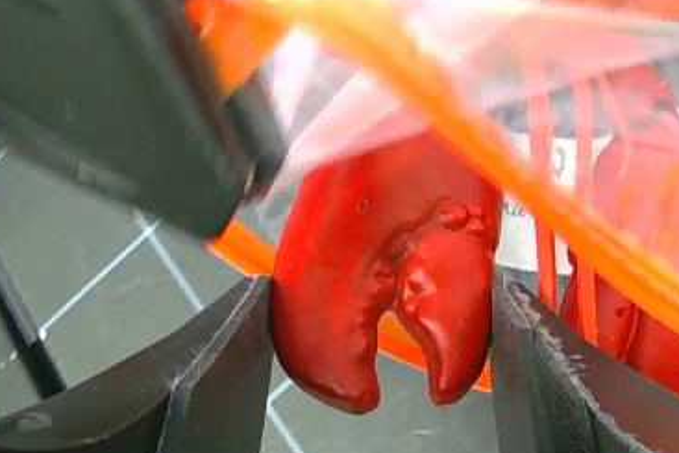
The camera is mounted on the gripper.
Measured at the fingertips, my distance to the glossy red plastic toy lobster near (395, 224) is 0.024 metres.
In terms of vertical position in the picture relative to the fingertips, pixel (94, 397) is further down.
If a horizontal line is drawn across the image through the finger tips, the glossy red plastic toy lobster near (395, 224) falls above it.
